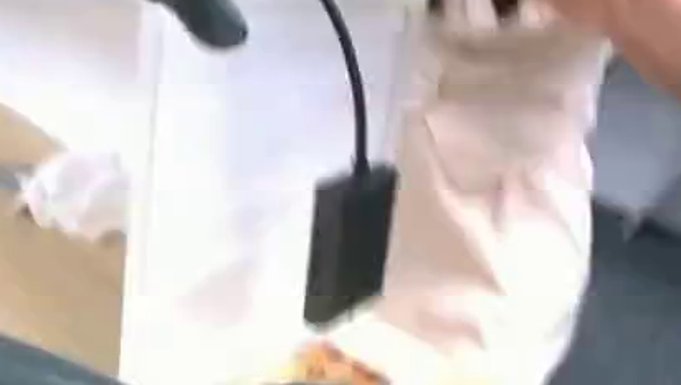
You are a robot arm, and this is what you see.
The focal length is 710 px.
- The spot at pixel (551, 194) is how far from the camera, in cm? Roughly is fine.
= 75
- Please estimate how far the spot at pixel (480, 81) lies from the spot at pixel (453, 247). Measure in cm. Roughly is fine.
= 17
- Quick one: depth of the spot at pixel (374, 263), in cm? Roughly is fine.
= 34
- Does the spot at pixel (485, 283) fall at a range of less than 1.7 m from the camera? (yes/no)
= yes
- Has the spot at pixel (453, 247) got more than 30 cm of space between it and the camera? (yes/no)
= yes
